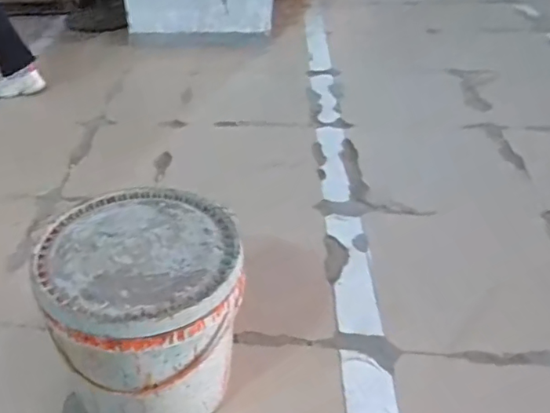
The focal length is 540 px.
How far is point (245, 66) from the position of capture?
198.3 cm

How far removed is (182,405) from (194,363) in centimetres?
9.6

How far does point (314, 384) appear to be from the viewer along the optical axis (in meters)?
1.048

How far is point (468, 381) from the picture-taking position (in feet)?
3.583

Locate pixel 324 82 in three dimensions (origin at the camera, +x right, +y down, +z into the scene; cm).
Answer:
(17.5, -46.4, 208.0)

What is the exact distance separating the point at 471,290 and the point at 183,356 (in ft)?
2.655

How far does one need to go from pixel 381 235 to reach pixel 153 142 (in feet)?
2.554

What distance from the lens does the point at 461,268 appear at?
4.469 ft

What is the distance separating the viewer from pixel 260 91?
1.925 metres

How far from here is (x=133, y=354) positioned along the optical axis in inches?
30.14

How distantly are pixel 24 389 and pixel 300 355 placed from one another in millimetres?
552

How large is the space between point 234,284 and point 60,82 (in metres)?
1.629

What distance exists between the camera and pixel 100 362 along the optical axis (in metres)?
0.803

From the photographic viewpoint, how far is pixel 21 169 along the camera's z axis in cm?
158.5

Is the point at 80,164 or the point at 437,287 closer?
the point at 437,287

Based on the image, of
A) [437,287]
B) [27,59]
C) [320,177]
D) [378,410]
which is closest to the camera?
[378,410]

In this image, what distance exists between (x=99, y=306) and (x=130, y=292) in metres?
0.050

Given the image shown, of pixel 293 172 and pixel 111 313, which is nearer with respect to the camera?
pixel 111 313

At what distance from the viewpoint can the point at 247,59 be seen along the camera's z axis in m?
1.995

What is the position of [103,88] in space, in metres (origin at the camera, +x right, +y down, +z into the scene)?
(-0.686, -0.472, 2.077)

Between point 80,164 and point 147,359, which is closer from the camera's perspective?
point 147,359

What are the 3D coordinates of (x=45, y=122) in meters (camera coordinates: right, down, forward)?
(-0.853, -0.315, 1.900)

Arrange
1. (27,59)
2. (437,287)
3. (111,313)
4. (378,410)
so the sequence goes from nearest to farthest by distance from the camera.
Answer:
1. (111,313)
2. (378,410)
3. (437,287)
4. (27,59)
